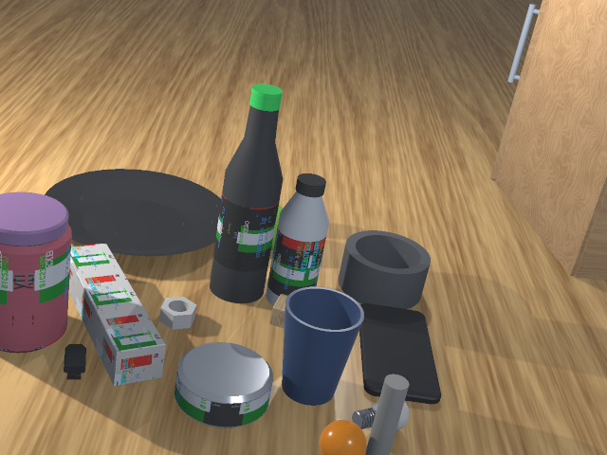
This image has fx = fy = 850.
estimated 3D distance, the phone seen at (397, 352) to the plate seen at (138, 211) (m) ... 0.379
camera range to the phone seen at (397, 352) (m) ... 0.863
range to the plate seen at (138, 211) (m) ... 1.045
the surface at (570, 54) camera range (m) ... 1.140
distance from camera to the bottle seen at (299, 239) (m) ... 0.871
